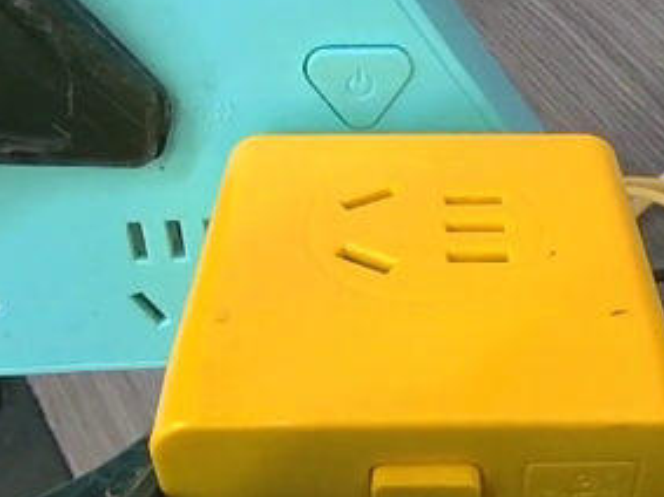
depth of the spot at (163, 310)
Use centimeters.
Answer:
16.0 centimeters from the camera.
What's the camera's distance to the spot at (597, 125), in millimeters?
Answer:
265 millimeters.
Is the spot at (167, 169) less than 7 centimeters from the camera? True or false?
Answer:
False.
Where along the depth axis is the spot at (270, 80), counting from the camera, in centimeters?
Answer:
13.9 centimeters or so.
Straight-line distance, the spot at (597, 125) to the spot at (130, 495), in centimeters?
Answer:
Roughly 20.1 centimeters.
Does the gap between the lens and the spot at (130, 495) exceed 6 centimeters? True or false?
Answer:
True.
